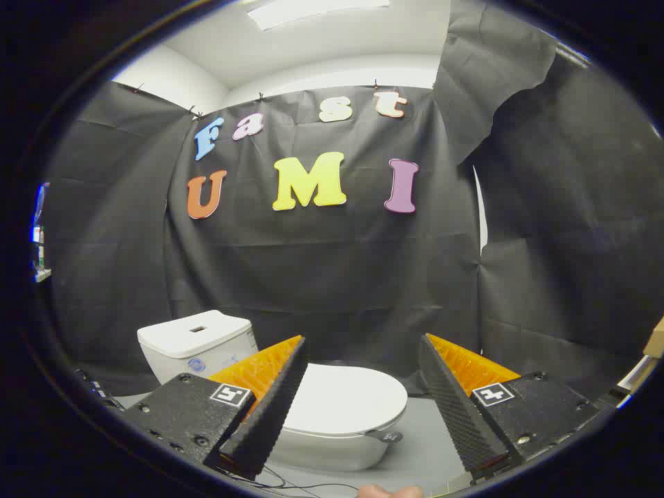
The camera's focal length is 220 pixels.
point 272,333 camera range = 1149 mm.
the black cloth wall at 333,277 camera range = 1077 mm.
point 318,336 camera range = 1092 mm.
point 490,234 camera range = 722 mm.
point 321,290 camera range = 1090 mm.
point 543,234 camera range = 427 mm.
